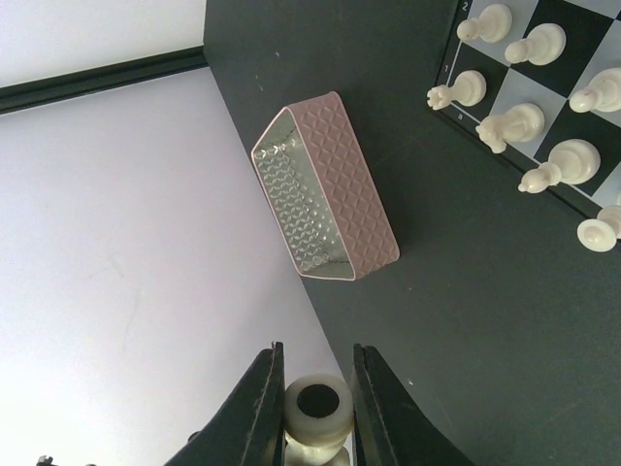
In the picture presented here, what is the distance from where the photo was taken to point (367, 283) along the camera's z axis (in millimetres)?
446

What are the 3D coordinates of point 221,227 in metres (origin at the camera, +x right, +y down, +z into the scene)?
(-0.161, -0.012, 0.722)

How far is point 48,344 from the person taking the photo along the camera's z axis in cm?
61.1

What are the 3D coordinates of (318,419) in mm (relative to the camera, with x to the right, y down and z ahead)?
(3, 42, 86)

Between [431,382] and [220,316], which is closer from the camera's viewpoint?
[431,382]

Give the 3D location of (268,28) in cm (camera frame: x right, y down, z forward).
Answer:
(-4.3, -23.0, 42.3)

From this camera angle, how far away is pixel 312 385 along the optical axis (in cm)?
9.3

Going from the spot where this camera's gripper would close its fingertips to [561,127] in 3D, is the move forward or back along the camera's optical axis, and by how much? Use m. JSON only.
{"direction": "forward", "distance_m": 0.071}

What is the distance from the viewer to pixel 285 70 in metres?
0.425

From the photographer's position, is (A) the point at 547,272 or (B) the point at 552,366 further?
(B) the point at 552,366

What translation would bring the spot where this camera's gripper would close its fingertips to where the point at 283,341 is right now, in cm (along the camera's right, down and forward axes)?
(-4.6, 17.2, 63.3)

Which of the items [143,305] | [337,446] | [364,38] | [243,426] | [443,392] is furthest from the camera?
[143,305]

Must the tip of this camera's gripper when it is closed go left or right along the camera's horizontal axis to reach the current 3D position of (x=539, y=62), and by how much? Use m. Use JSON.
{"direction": "right", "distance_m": 0.097}

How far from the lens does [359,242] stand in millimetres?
341

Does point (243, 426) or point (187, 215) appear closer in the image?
point (243, 426)

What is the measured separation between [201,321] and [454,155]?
56.5 centimetres

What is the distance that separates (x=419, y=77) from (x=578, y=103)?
13.1 cm

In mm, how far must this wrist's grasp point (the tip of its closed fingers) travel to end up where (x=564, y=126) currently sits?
154

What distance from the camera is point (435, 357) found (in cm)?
37.2

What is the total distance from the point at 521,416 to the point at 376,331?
0.654 feet

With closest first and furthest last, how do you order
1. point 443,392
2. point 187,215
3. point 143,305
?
point 443,392
point 143,305
point 187,215

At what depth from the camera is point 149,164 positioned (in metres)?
0.698

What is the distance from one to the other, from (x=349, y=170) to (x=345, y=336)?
1.063 ft

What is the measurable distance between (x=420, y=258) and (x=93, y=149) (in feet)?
2.011

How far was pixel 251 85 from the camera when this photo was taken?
53.8 cm

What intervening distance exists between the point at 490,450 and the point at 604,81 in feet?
1.087

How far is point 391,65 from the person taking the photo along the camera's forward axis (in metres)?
0.271
